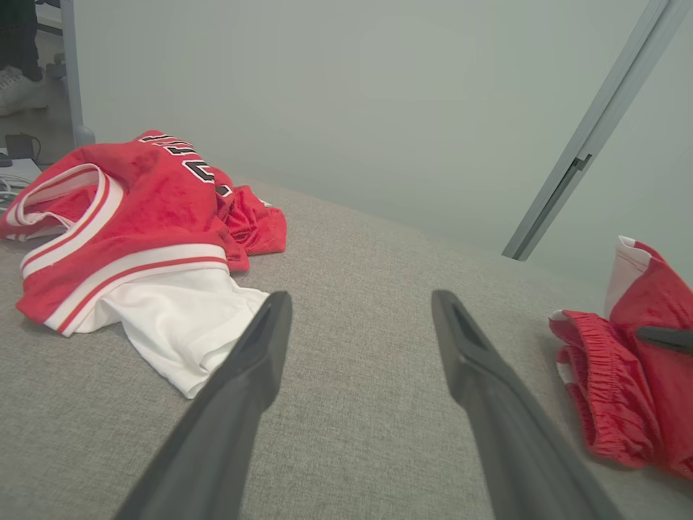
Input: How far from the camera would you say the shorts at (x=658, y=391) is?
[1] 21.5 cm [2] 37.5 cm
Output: [1] 21.5 cm
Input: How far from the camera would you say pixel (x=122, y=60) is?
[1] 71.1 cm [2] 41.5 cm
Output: [1] 71.1 cm
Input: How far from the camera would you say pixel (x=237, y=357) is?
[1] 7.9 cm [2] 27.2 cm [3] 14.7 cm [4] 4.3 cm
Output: [1] 7.9 cm
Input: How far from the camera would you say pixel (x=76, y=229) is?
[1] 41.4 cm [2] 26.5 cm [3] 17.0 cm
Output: [2] 26.5 cm
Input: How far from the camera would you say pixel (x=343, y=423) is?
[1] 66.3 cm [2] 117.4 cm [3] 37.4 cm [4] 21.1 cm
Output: [4] 21.1 cm
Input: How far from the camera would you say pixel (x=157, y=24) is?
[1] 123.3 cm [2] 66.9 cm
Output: [2] 66.9 cm
